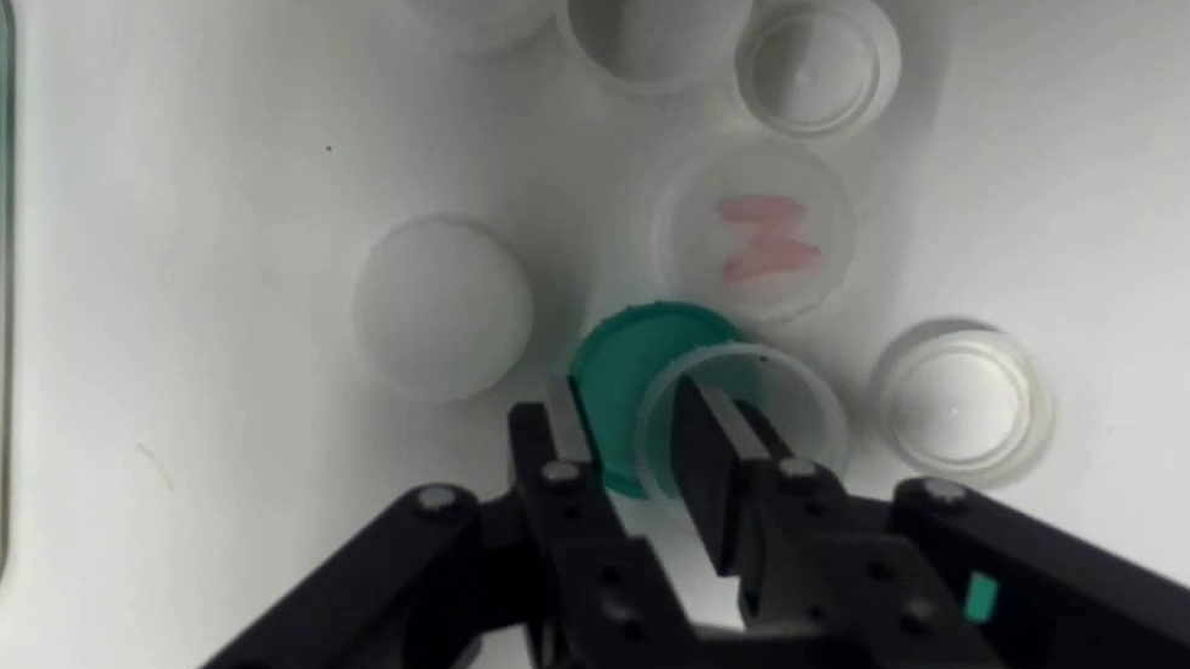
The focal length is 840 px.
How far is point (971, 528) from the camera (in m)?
0.11
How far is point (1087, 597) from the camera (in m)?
0.10
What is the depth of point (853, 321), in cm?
17.8
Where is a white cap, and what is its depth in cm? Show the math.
Position in the image: (816, 64)
Endpoints: (737, 60), (901, 60)
Span in pixels = 901 - 737 = 164 px
Real span ≈ 3.3 cm
Distance = focal length × real span / span in pixels = 840 × 3.3 / 164 = 16.9 cm
